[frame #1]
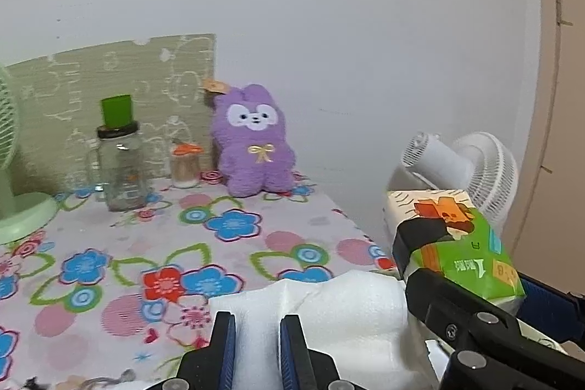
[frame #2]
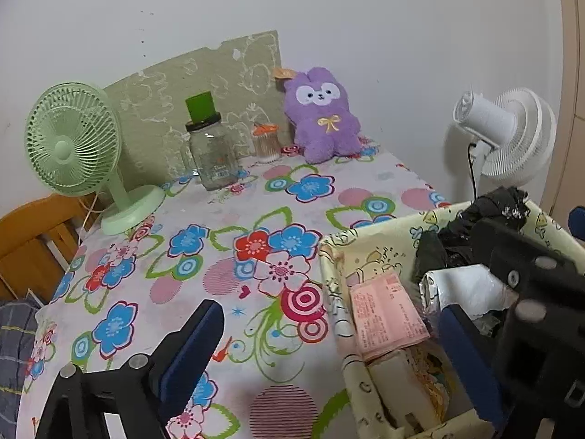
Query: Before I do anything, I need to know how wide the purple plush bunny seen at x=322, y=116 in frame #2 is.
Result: 12.4 cm
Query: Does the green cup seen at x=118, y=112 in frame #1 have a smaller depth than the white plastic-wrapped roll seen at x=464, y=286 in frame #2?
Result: No
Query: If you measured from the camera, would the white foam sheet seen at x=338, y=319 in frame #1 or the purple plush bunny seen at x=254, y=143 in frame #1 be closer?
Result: The white foam sheet
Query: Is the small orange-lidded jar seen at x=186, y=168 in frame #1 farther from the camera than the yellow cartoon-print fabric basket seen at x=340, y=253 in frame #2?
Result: Yes
